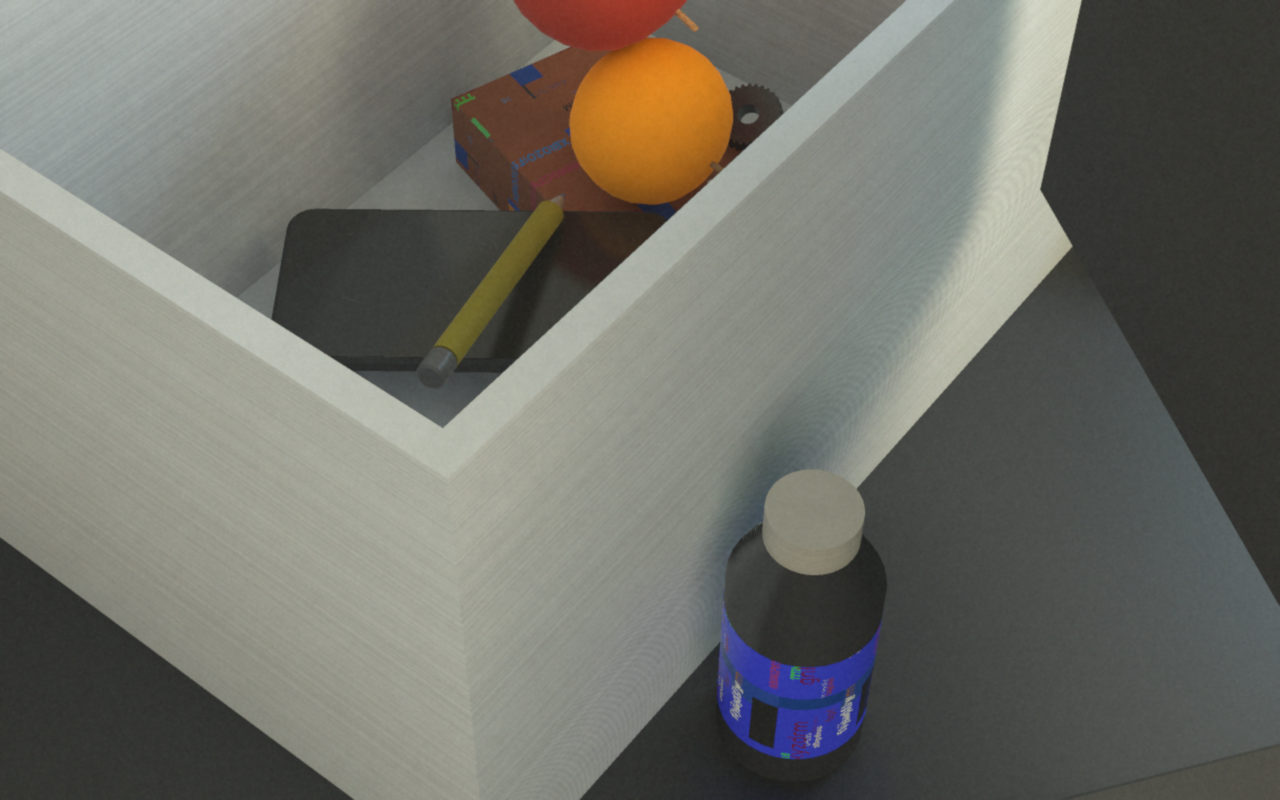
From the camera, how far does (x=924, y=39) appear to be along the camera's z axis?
0.605 meters

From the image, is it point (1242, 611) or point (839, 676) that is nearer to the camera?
point (839, 676)

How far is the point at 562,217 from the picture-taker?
0.786 metres

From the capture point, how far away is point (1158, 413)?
79.4 centimetres

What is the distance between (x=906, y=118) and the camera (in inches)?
24.59

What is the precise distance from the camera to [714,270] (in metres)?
0.562

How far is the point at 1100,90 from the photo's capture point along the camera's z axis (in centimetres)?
63.8

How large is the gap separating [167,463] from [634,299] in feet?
0.525

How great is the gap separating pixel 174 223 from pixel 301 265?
50 mm

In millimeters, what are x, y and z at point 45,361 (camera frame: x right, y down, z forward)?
(-177, -11, 612)

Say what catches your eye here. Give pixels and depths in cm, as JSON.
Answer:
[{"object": "bottle", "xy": [800, 630], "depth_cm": 62.4}, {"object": "phone", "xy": [429, 272], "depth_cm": 78.1}]

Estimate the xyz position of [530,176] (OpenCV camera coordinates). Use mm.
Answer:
(-44, -89, 818)

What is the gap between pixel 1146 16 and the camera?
597 millimetres

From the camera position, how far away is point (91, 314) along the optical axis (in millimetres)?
567

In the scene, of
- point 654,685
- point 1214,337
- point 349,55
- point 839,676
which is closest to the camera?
point 1214,337

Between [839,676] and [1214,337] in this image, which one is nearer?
[1214,337]

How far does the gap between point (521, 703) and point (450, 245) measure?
24.2cm

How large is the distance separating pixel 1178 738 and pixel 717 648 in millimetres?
160
